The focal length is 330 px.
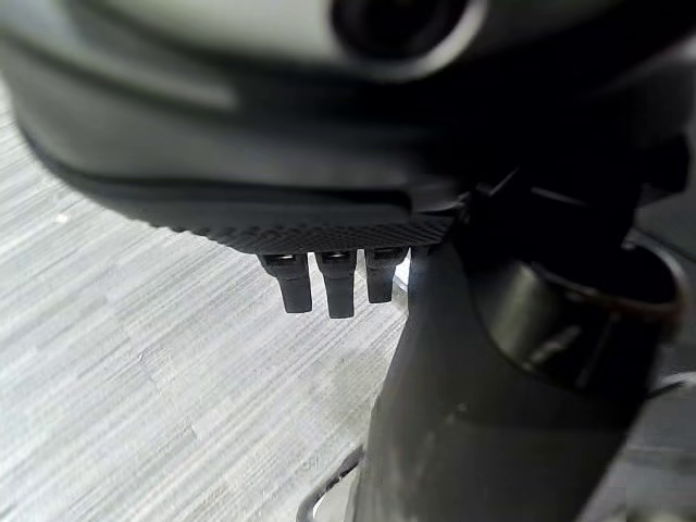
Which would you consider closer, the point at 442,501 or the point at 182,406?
the point at 442,501

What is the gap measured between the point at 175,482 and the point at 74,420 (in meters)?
0.17

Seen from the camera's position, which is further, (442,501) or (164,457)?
(164,457)

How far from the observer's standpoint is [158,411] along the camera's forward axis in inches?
18.73

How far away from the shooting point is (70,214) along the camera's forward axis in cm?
59.9

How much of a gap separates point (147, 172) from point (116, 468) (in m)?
0.57

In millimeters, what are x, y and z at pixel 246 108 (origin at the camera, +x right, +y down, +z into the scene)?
(-17, -24, 47)

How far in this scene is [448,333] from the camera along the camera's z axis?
0.208 ft

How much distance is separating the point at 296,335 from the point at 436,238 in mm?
487

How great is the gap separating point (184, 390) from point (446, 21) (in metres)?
0.56

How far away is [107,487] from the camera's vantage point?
0.44m

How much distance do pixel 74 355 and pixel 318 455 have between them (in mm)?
393

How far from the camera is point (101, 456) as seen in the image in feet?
1.48

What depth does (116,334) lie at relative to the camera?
512 millimetres

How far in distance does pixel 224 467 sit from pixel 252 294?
256mm

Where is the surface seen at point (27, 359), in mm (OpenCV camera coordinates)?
(-500, 126, 484)

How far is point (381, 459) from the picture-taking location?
0.08 meters

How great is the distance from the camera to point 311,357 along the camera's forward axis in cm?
52.3

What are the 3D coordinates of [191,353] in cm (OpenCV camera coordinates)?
(-26.6, 12.3, 51.1)

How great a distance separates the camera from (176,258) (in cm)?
58.3

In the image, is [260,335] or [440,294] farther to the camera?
[260,335]
